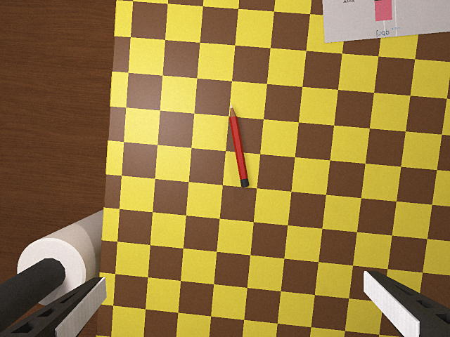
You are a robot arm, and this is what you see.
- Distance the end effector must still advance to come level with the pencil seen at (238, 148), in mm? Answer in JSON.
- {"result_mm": 262}
